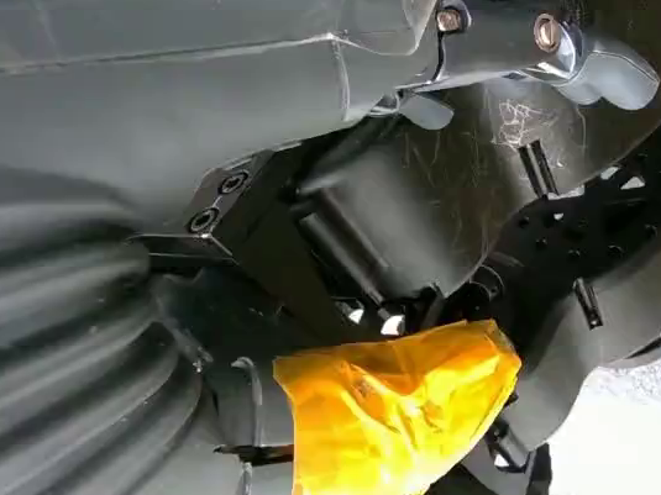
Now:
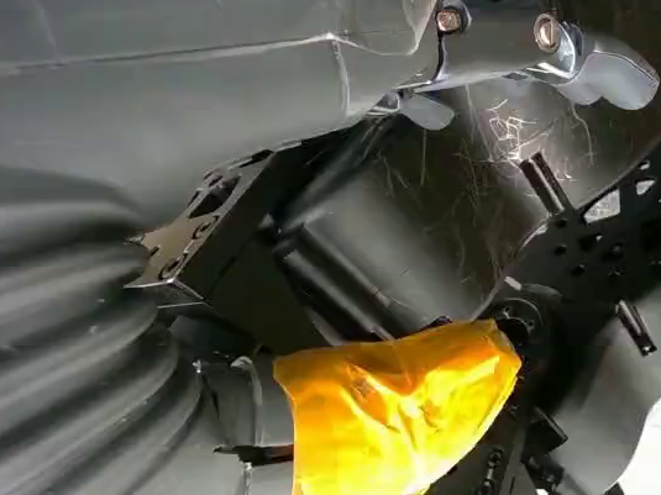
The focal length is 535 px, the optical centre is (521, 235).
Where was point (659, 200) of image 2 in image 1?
[620, 188]
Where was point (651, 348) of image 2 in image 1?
[598, 323]
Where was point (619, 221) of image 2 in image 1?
[582, 203]
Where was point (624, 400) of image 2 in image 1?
[569, 367]
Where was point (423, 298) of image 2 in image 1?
[417, 264]
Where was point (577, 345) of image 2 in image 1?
[535, 314]
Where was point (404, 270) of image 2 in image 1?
[406, 239]
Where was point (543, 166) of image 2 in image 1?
[538, 152]
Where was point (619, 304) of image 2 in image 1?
[577, 280]
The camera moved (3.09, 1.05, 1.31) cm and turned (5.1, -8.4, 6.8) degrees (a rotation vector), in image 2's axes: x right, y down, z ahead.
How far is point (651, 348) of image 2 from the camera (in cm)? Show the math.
In image 1: (598, 323)
Lens distortion: small
Corrected for the turn = (598, 323) rotated by (-5.1, 8.4, -6.8) degrees = (696, 362)
Disparity in x = 696 − 651 = 45 px
Pixels from centre = 696 − 521 = 175 px
Depth = (focal length × move right − pixels from centre × move ahead) / disparity = (535 × 3.09 − 175 × 1.31) / 45 = (1653.15 − 229.25) / 45 = 1423.9 / 45 = 31.6 cm
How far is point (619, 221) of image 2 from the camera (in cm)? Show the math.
In image 1: (582, 203)
Lens distortion: small
Corrected for the turn = (582, 203) rotated by (-5.1, 8.4, -6.8) degrees = (662, 238)
Disparity in x = 662 − 619 = 43 px
Pixels from centre = 662 − 521 = 141 px
Depth = (focal length × move right − pixels from centre × move ahead) / disparity = (535 × 3.09 − 141 × 1.31) / 43 = (1653.15 − 184.71) / 43 = 1468.44 / 43 = 34.1 cm
